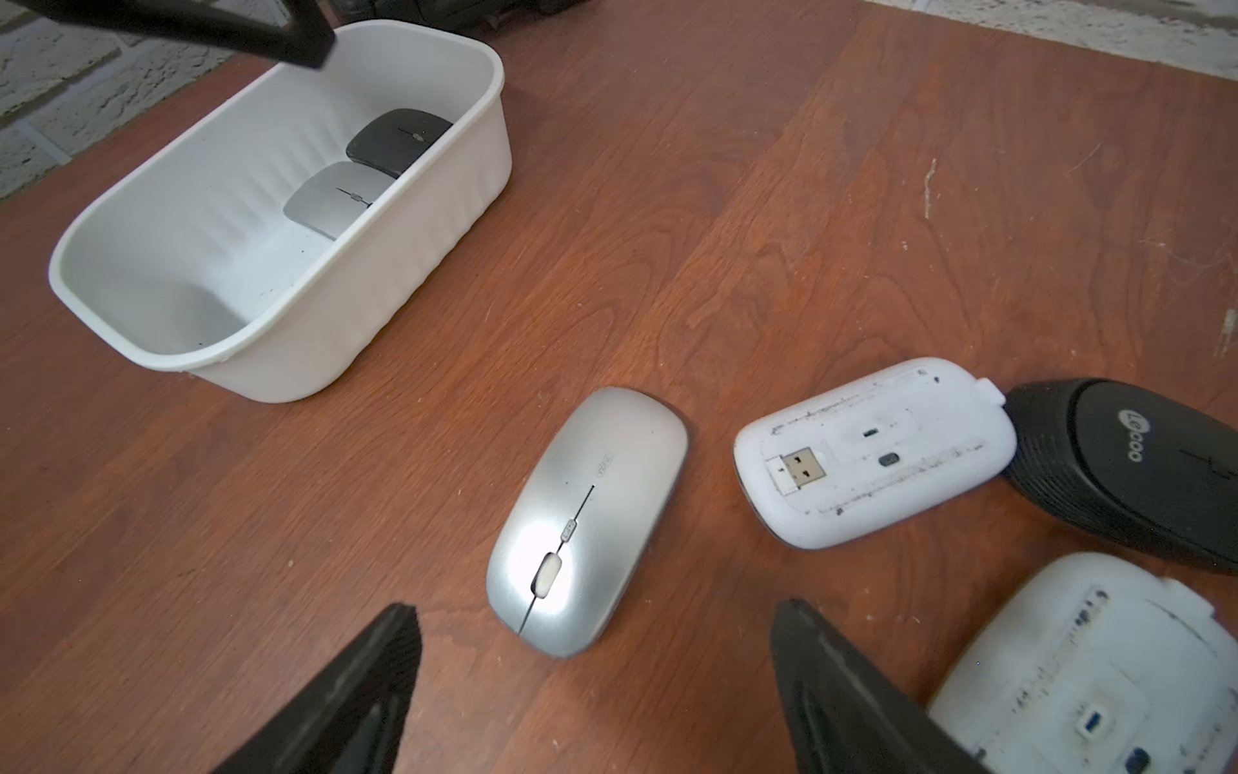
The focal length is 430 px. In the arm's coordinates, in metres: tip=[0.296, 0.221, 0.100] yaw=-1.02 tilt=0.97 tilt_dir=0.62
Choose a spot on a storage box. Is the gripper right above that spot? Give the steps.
Storage box: pixel (208, 286)
Going straight down, the gripper lands at: (621, 631)
Error right in the picture ≈ -0.262 m
Error up in the picture ≈ 0.180 m
Picture right, in the arm's axes = (cos(yaw), sin(yaw)) = (cos(-1.02), sin(-1.02)) = (0.523, -0.852)
Picture up, in the arm's axes = (-sin(yaw), cos(yaw)) = (0.852, 0.523)
Move = error right × picture right + error up × picture up = -0.262 × (0.523, -0.852) + 0.180 × (0.852, 0.523) = (0.016, 0.317) m
Goal = tip + move = (0.296, 0.221) + (0.016, 0.317) = (0.312, 0.538) m
Distance to move = √(0.016² + 0.317²) = 0.317 m
Lined up (within 0.02 m)? 0.317 ≥ 0.02, so no
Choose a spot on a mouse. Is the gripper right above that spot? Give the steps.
Mouse: pixel (587, 511)
Going straight down, the gripper lands at: (621, 631)
Error right in the picture ≈ -0.013 m
Error up in the picture ≈ 0.041 m
Picture right, in the arm's axes = (cos(yaw), sin(yaw)) = (cos(-1.02), sin(-1.02)) = (0.523, -0.852)
Picture up, in the arm's axes = (-sin(yaw), cos(yaw)) = (0.852, 0.523)
Move = error right × picture right + error up × picture up = -0.013 × (0.523, -0.852) + 0.041 × (0.852, 0.523) = (0.028, 0.033) m
Goal = tip + move = (0.296, 0.221) + (0.028, 0.033) = (0.324, 0.254) m
Distance to move = √(0.028² + 0.033²) = 0.043 m
Lined up (within 0.02 m)? 0.043 ≥ 0.02, so no
